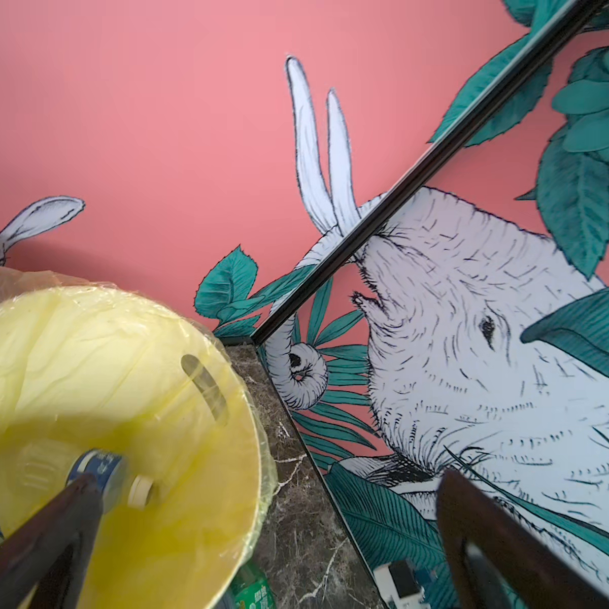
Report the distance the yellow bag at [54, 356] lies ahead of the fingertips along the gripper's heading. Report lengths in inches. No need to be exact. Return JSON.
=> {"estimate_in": 9}
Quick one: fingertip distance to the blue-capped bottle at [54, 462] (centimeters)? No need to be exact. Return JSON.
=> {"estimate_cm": 44}
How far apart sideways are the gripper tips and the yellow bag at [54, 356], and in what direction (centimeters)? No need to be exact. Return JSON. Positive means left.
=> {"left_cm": 22}
